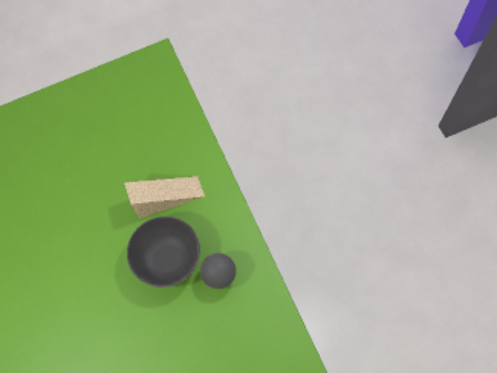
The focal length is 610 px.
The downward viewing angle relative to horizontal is 66°.
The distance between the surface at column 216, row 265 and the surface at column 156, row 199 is 7.1 in.
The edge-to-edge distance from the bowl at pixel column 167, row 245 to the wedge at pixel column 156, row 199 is 1.2 in.
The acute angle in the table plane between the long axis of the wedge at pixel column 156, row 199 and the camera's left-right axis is 20°.
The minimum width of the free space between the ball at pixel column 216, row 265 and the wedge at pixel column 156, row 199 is 5.2 in.
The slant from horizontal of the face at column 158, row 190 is 30°.
